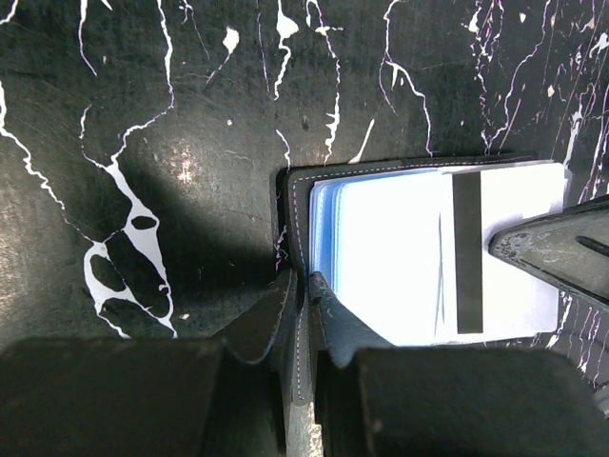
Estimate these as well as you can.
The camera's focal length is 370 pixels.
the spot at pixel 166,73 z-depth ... 0.11 metres
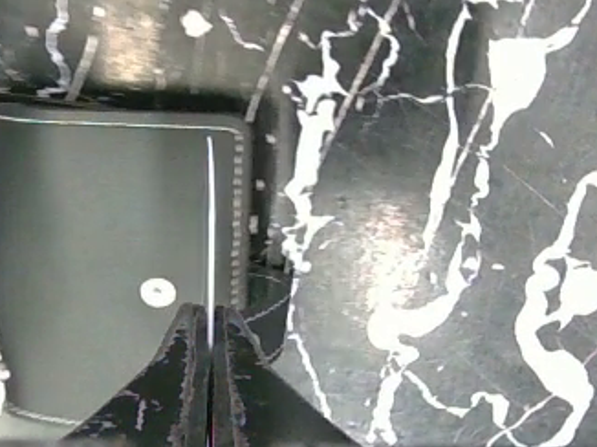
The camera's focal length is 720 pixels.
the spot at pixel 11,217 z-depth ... 0.20 metres
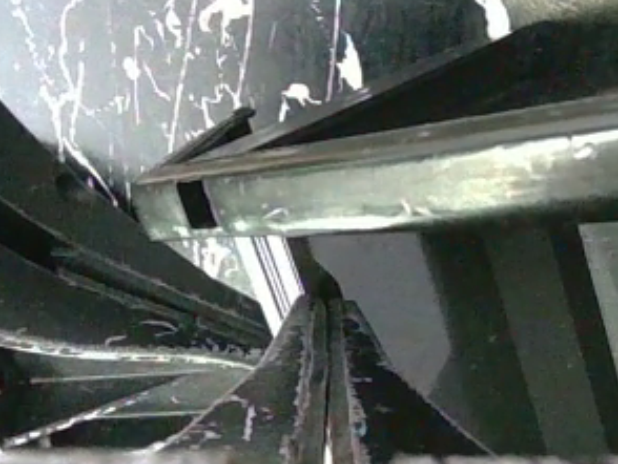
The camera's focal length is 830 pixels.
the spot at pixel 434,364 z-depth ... 0.13 metres
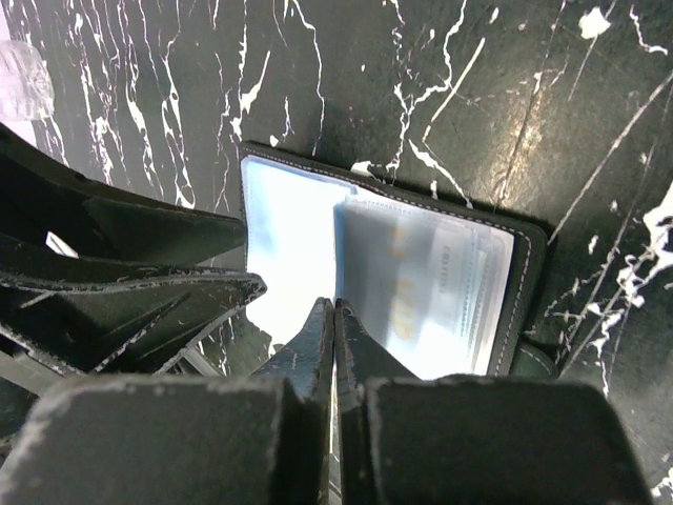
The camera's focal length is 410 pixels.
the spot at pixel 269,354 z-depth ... 0.26 metres
